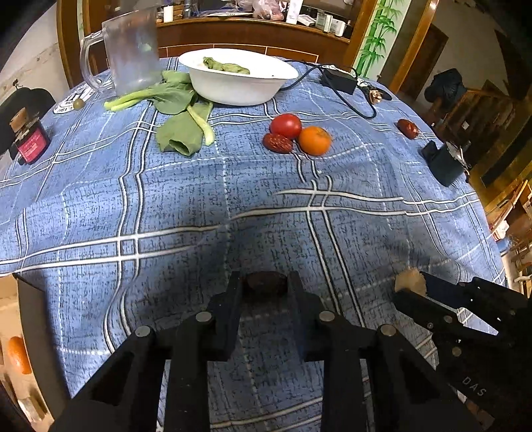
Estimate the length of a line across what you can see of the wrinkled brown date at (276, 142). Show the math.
Physical span ≈ 3.0 cm
Edge pixels: (262, 139), (292, 147)
Span in the image = sqrt((292 - 262)^2 + (147 - 139)^2) = 31 px
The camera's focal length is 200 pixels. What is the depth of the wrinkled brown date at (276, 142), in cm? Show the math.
Depth = focal length * physical span / span in the image = 200 * 3.0 / 31 = 19.4 cm
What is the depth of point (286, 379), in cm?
9.9
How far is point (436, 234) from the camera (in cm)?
17.8
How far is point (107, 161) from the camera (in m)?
0.153
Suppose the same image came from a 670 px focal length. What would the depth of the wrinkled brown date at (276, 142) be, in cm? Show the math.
Depth = focal length * physical span / span in the image = 670 * 3.0 / 31 = 64.8 cm
